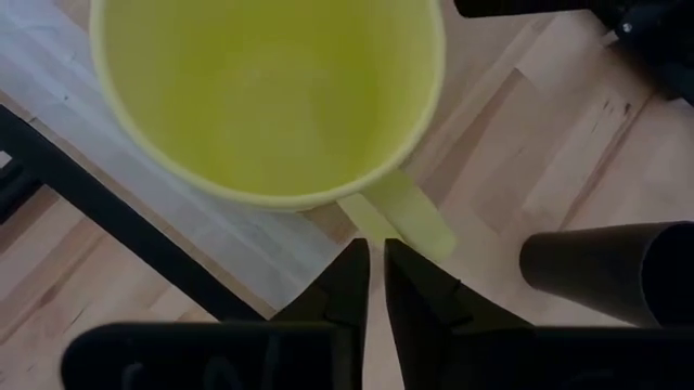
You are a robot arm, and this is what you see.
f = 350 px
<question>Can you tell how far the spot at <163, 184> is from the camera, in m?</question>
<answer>Close to 0.157 m.</answer>
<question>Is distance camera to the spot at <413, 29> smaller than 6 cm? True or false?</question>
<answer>false</answer>
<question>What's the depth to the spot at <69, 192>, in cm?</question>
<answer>Depth: 12.4 cm.</answer>
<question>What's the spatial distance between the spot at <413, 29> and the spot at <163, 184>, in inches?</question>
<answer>Roughly 4.9 in.</answer>
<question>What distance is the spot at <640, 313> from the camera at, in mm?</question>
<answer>It's 226 mm away.</answer>
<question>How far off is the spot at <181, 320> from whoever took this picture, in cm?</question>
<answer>Estimated at 28.9 cm.</answer>
